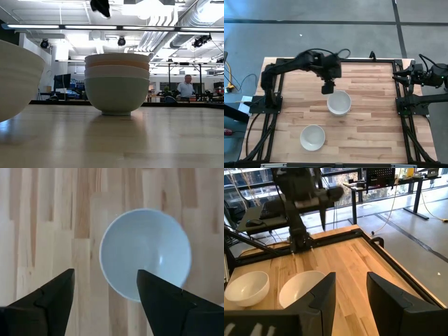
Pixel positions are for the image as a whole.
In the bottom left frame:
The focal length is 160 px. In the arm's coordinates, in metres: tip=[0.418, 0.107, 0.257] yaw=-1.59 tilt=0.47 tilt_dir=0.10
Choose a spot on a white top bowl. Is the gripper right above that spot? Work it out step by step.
White top bowl: at (145, 253)
Spot straight below the gripper: (106, 271)
Error right in the picture ≈ 0.078 m
Error up in the picture ≈ 0.037 m
Picture right, in the arm's axes = (cos(yaw), sin(yaw)) = (cos(-1.59), sin(-1.59)) = (-0.019, -1.000)
Picture up, in the arm's axes = (-sin(yaw), cos(yaw)) = (1.000, -0.019)
Move = error right · picture right + error up · picture up = 0.078 · (-0.019, -1.000) + 0.037 · (1.000, -0.019) = (0.036, -0.079) m
Goal = tip + move = (0.418, 0.107) + (0.036, -0.079) = (0.454, 0.028) m
Distance to move = √(0.036² + (-0.079)²) = 0.087 m
Lined up (within 0.02 m)? 0.087 ≥ 0.02, so no
